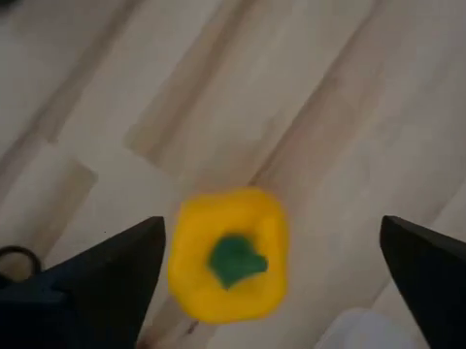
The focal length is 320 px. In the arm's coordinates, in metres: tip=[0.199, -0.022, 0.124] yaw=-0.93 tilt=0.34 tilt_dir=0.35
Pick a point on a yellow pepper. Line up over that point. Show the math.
Yellow pepper: at (227, 262)
Where the gripper would land: (255, 209)
Gap right in the picture ≈ -0.015 m
Gap up in the picture ≈ -0.026 m
Picture right, in the arm's axes = (cos(yaw), sin(yaw)) = (cos(-0.93), sin(-0.93)) = (0.598, -0.802)
Picture up, in the arm's axes = (-sin(yaw), cos(yaw)) = (0.802, 0.598)
Move = gap right · picture right + gap up · picture up = -0.015 · (0.598, -0.802) + (-0.026) · (0.802, 0.598) = (-0.030, -0.004) m
New position = tip + move = (0.199, -0.022) + (-0.030, -0.004) = (0.169, -0.026) m
Length of the move = √((-0.030)² + (-0.004)²) = 0.030 m
Lined up already (within 0.02 m)? 0.030 ≥ 0.02, so no
